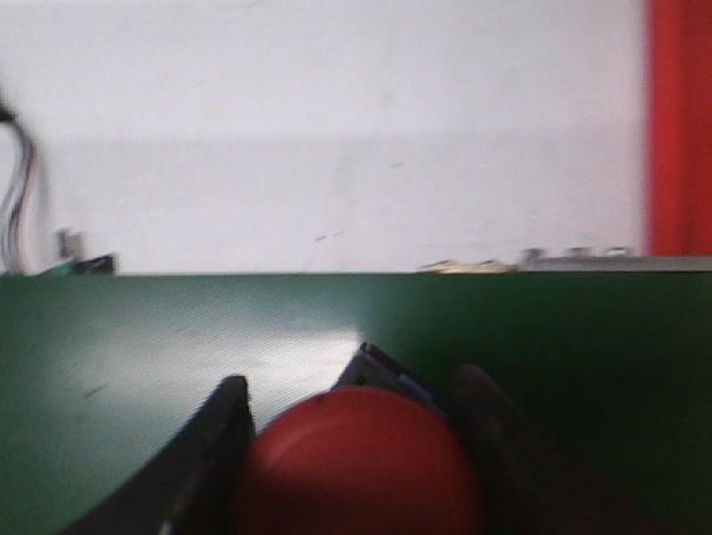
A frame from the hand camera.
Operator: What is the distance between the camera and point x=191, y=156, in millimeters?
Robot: 315 mm
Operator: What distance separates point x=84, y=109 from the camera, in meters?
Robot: 0.325 m
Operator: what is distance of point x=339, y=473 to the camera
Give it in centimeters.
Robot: 8.7 cm
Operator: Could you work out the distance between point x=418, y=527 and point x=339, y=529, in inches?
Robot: 0.4 in
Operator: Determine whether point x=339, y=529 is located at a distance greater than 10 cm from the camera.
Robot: no
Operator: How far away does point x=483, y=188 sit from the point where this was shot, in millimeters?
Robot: 299 mm
